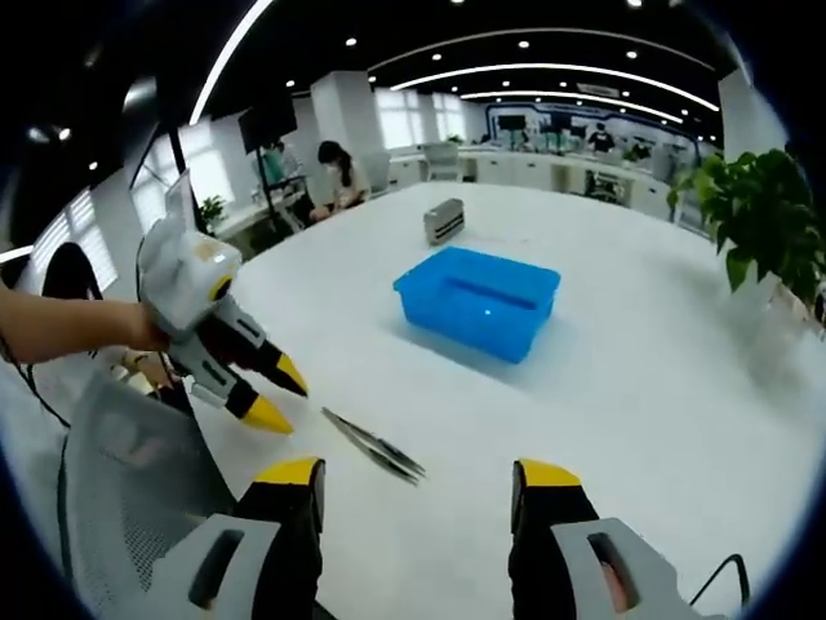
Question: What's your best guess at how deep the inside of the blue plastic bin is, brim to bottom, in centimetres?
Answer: 4.8

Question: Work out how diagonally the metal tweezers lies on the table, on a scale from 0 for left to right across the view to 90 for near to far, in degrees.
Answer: 39

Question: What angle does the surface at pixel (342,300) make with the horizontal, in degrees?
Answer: 0

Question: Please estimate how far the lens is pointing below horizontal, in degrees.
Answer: 35

